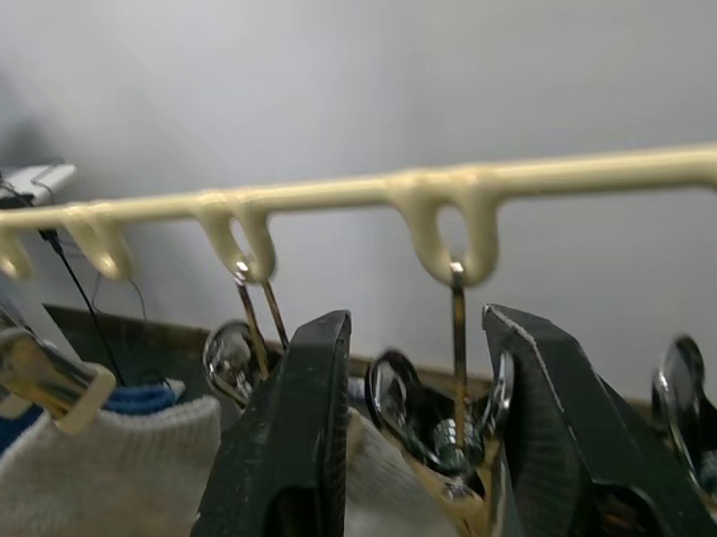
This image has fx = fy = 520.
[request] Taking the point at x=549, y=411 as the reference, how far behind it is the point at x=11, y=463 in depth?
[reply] The range offset of the point at x=11, y=463 beyond the point at x=549, y=411 is 7.6cm.
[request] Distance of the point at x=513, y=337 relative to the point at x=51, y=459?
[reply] The real-world distance between the point at x=51, y=459 and the point at x=513, y=337 is approximately 13.5cm.
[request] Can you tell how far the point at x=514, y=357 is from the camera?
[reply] The estimated depth of the point at x=514, y=357 from the camera is 8.5cm.
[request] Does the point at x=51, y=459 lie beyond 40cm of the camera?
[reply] no
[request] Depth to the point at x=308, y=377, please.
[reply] In this image, the depth of the point at x=308, y=377 is roughly 7.4cm.
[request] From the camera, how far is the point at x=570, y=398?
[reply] Measured from the camera, the point at x=570, y=398 is 6.8cm away.
